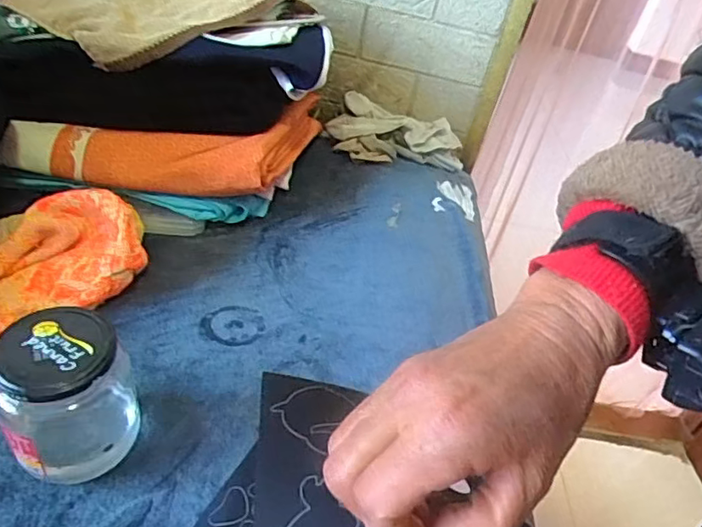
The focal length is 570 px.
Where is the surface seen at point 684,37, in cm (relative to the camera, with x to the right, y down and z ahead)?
(54.9, -37.1, 90.6)

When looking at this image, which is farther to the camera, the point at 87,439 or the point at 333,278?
the point at 333,278

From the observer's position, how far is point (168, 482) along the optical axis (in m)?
0.435

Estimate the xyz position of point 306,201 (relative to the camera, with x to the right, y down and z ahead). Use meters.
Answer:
(-0.059, -0.082, 0.759)

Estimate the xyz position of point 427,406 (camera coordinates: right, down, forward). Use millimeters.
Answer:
(28, 52, 208)

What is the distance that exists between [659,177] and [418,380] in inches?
5.62

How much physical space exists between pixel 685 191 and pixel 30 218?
544mm

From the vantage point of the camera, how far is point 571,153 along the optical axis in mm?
1140

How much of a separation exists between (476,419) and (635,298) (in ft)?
0.307

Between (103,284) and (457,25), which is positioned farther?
(457,25)

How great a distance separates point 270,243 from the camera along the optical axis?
682 millimetres

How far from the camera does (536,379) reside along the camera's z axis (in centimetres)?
21.6

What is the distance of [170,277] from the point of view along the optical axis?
2.017 feet

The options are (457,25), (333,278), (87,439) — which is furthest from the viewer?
(457,25)

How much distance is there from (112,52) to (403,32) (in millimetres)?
476

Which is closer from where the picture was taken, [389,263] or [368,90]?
[389,263]

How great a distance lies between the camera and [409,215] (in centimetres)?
75.5

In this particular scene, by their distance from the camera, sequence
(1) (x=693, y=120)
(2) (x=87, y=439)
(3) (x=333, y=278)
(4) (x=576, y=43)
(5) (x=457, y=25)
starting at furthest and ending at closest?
(4) (x=576, y=43), (5) (x=457, y=25), (3) (x=333, y=278), (2) (x=87, y=439), (1) (x=693, y=120)

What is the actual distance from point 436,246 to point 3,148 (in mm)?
512

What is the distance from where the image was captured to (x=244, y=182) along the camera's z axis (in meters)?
0.637

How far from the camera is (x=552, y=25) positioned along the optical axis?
986 millimetres

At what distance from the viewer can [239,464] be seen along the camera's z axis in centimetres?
44.7

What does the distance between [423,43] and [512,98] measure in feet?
0.831
